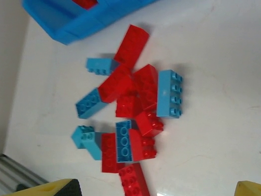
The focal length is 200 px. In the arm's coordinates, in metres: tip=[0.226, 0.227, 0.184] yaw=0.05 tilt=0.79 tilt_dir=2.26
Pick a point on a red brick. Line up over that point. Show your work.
Red brick: at (136, 187)
Where the gripper would land: (228, 163)
Offset right in the image ≈ -0.127 m
Offset up in the image ≈ -0.039 m
Image right, in the arm's axes = (cos(yaw), sin(yaw)) = (cos(0.05), sin(0.05)) = (0.999, 0.050)
Image up, in the arm's axes = (-sin(yaw), cos(yaw)) = (-0.050, 0.999)
Move = offset right · image right + offset up · image up = -0.127 · (0.999, 0.050) + (-0.039) · (-0.050, 0.999) = (-0.125, -0.045) m
Goal = tip + move = (0.226, 0.227) + (-0.125, -0.045) = (0.101, 0.182) m
Distance to move = √((-0.125)² + (-0.045)²) = 0.133 m
Lined up already (within 0.02 m)? 0.133 ≥ 0.02, so no
